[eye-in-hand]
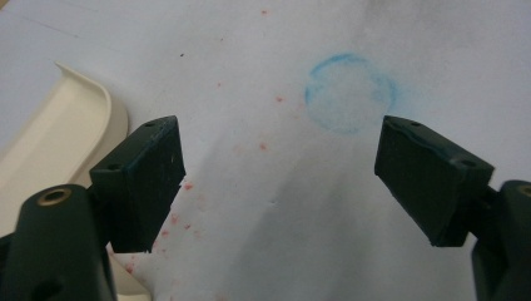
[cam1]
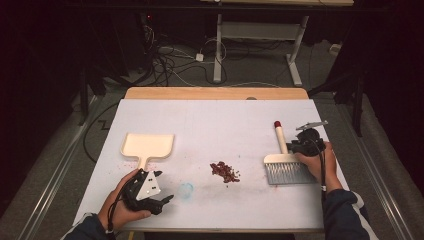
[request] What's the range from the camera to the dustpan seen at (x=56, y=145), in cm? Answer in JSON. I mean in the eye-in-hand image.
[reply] {"value_cm": 18}
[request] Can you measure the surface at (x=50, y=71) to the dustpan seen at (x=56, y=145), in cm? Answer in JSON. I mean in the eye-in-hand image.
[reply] {"value_cm": 8}
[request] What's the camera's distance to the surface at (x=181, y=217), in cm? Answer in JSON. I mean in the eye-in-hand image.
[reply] {"value_cm": 14}
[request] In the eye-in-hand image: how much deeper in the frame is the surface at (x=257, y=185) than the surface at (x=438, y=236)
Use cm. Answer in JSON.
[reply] {"value_cm": 6}
